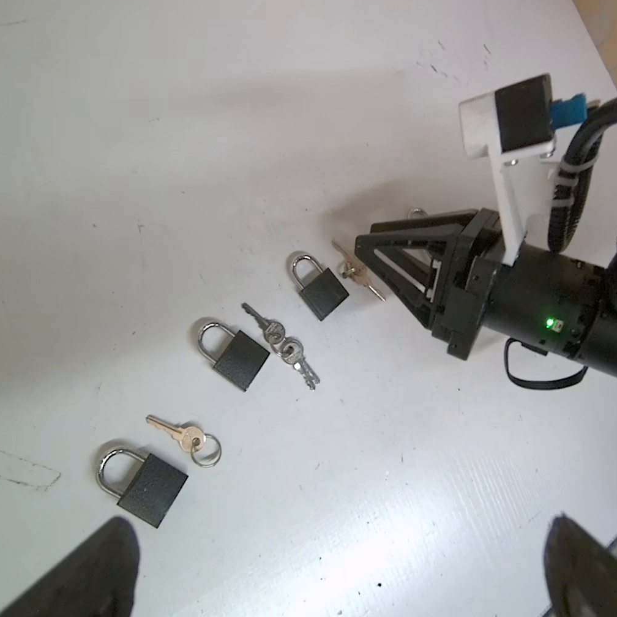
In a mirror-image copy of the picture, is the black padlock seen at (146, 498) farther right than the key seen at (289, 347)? Yes
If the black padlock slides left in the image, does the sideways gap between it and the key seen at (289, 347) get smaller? No
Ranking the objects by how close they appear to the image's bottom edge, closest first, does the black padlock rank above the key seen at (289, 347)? Yes
